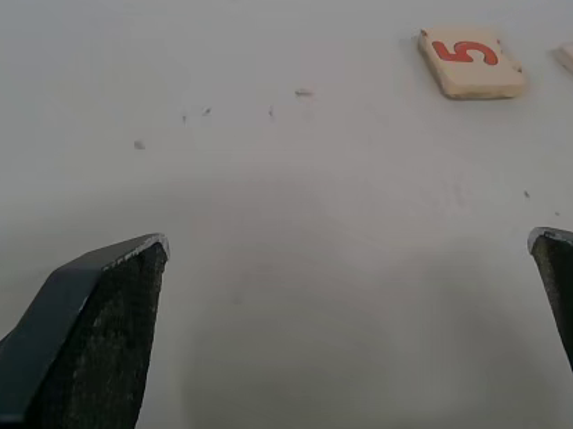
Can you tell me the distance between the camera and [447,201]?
0.450 ft

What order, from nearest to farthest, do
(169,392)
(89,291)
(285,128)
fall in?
1. (89,291)
2. (169,392)
3. (285,128)

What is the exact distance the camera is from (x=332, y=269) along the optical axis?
121mm

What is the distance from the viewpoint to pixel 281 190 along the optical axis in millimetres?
136

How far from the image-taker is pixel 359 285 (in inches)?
4.67

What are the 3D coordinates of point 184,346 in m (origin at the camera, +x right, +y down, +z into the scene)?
(-0.020, 0.026, 0.107)

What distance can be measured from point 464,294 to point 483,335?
0.010 metres

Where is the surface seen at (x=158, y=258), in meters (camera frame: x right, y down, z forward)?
(-0.023, 0.008, 0.098)

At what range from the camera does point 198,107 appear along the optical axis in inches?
6.09

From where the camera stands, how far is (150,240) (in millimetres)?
95

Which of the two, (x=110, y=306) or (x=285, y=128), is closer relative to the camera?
(x=110, y=306)

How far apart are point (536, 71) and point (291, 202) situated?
0.107 meters

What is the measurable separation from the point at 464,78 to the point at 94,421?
0.470ft

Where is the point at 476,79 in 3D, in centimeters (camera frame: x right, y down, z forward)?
(6.0, -4.2, 16.7)

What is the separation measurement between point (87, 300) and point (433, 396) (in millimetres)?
67

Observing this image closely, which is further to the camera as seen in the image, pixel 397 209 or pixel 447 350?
pixel 397 209

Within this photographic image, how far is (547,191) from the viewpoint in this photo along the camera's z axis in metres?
0.143

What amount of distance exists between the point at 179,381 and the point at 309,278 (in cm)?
3.5

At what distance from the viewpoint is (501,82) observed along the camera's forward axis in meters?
0.168

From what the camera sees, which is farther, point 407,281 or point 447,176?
point 447,176

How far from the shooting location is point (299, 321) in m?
0.112

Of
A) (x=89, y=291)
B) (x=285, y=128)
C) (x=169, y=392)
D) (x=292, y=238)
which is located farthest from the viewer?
(x=285, y=128)
